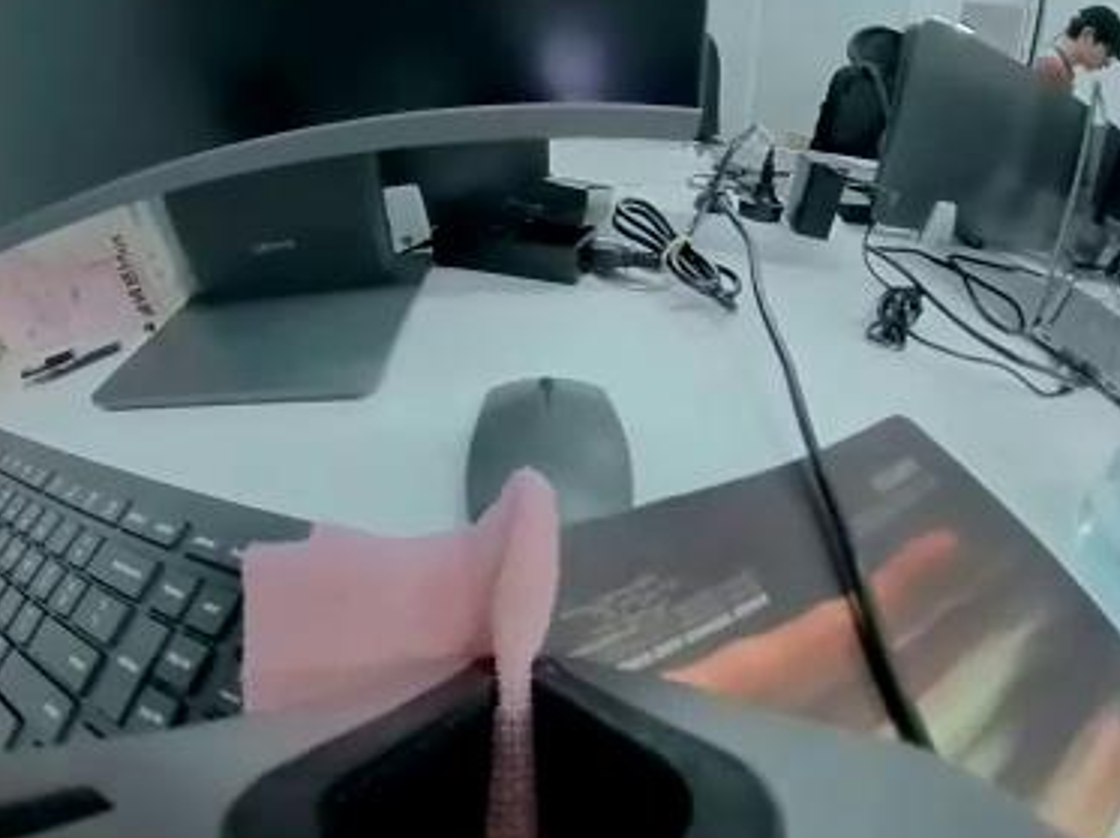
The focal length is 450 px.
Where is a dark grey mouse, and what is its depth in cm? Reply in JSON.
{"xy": [550, 449], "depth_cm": 16.1}
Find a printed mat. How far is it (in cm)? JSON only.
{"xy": [896, 608], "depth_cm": 12.9}
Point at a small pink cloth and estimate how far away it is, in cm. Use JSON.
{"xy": [379, 608], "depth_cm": 11.9}
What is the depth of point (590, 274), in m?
0.336
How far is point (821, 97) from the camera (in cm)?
206.9
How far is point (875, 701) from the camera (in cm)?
10.8
